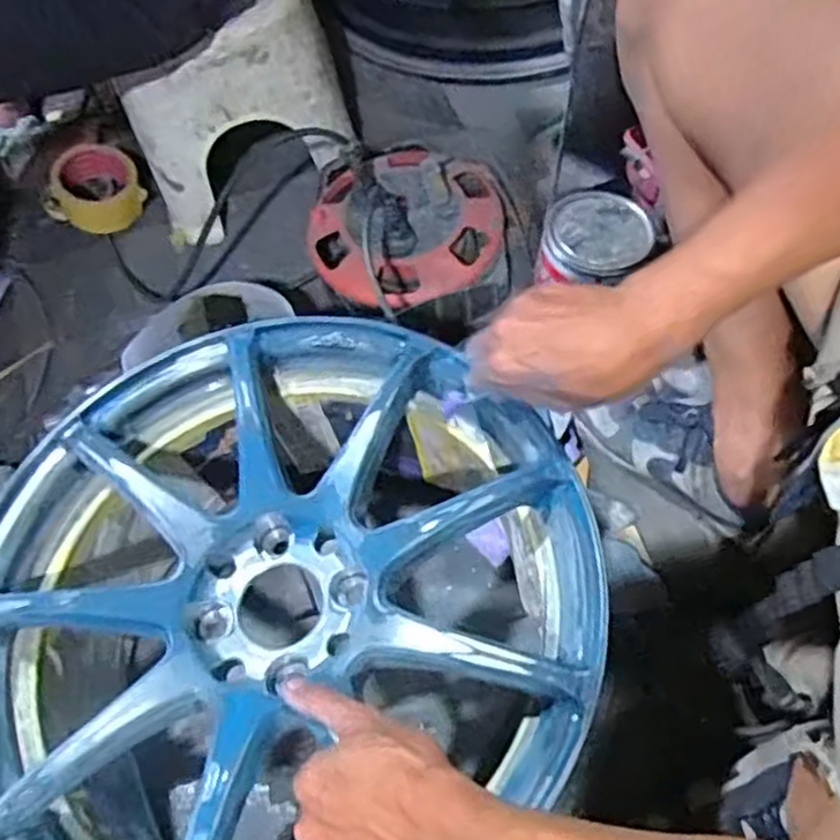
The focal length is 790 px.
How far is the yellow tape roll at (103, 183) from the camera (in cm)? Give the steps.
Opposite edges: (45, 191), (148, 192)
Physical span ≈ 11.8 cm
Span in pixels = √((148 − 45)² + (192 − 191)²) = 103 px
Distance from the camera = focal length × physical span / span in pixels = 790 × 11.8 / 103 = 90.5 cm
